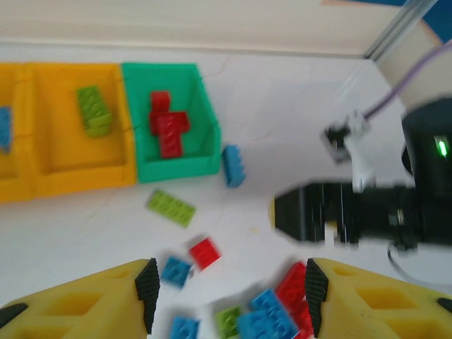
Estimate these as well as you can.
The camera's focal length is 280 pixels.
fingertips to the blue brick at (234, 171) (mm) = 342
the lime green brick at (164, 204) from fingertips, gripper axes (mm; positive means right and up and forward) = (-92, -144, 265)
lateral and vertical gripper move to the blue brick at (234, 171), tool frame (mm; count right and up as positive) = (9, -119)
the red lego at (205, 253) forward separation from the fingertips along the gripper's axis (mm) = 215
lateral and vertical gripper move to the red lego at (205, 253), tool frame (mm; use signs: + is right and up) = (-31, -190)
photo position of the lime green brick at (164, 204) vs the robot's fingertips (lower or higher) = higher
